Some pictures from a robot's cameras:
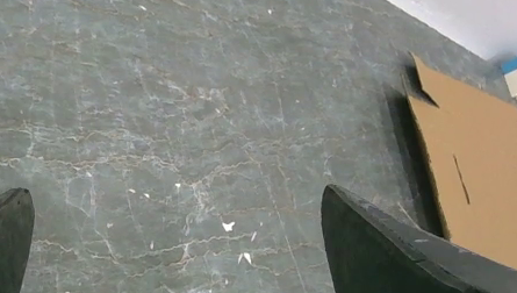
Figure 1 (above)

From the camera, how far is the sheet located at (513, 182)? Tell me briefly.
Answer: It's roughly 68.2cm from the lens.
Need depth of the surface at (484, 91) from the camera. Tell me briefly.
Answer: It's roughly 75.3cm from the lens.
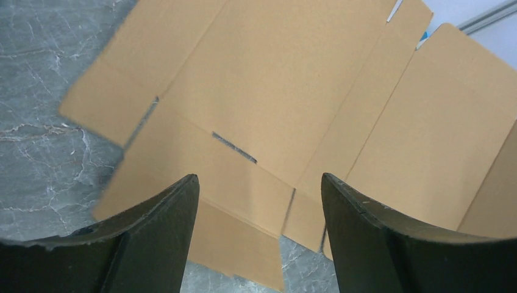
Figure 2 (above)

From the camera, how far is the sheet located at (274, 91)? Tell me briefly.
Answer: Roughly 31.0cm from the viewpoint.
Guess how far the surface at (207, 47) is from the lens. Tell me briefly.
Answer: That's 28.5cm.
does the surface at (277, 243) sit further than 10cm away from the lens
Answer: yes
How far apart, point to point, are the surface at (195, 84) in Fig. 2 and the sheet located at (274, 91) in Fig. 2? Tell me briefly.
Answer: My estimate is 9.2cm.
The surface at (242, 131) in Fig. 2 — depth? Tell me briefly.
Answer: 29.3cm, roughly.
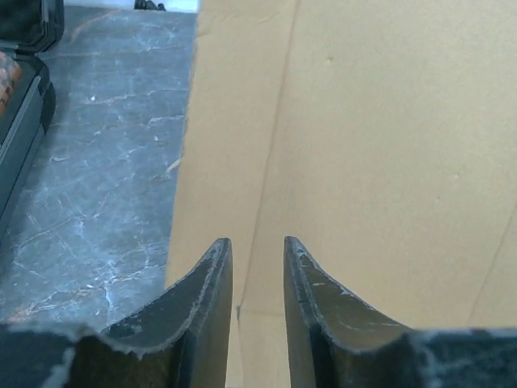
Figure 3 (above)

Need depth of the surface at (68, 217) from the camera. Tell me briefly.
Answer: 34.1cm, roughly.
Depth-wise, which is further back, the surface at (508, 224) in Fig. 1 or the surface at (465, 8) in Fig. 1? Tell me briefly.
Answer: It's the surface at (465, 8) in Fig. 1.
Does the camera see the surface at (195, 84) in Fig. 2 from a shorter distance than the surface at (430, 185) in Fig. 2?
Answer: yes
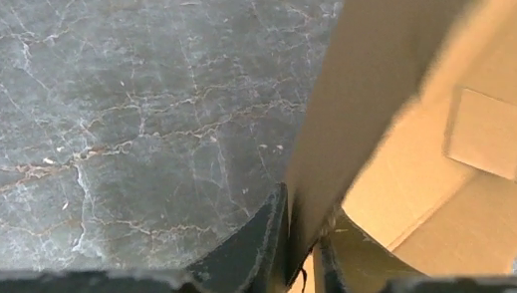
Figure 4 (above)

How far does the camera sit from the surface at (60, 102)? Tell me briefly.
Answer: The surface at (60, 102) sits about 21.4cm away.
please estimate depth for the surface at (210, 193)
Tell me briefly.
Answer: Its depth is about 23.5cm.
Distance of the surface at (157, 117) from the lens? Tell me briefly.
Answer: It's about 23.1cm away.
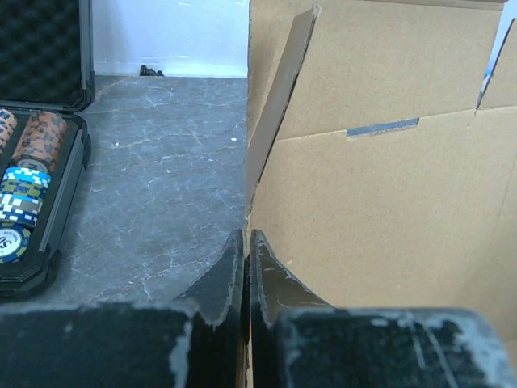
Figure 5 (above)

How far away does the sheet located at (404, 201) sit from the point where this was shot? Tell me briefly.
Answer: 21.2cm.
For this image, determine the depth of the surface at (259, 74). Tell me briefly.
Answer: Its depth is about 14.7cm.
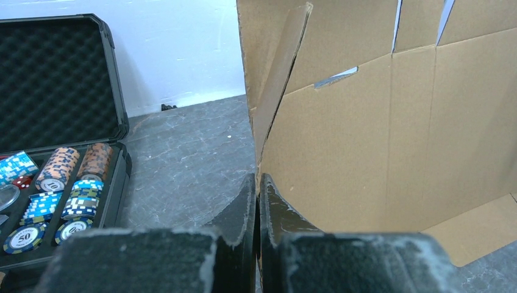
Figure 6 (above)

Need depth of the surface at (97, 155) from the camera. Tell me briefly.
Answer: Estimated at 40.4cm.
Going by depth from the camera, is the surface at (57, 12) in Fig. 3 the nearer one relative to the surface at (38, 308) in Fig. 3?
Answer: no
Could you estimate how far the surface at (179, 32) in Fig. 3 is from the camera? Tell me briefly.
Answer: Estimated at 49.3cm.
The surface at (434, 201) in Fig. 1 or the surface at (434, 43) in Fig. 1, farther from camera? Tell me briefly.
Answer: The more distant is the surface at (434, 43) in Fig. 1.
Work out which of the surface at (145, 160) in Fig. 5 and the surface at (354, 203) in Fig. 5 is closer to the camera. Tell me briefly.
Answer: The surface at (354, 203) in Fig. 5 is nearer the lens.
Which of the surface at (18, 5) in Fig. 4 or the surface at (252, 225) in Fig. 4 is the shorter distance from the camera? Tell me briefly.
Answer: The surface at (252, 225) in Fig. 4 is the nearer one.
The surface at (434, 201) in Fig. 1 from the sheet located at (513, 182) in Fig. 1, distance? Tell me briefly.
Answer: Estimated: 19.7cm.
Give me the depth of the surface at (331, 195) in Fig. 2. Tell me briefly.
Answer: It's 13.0cm away.
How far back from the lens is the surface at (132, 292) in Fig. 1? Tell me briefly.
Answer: 28.4cm.
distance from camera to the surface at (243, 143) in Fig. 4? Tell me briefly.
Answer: Close to 24.8cm.
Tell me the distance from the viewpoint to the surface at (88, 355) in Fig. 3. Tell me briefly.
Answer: Approximately 3.8cm.
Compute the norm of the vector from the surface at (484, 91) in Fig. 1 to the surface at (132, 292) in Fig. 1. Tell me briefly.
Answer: Roughly 62.7cm in a straight line.
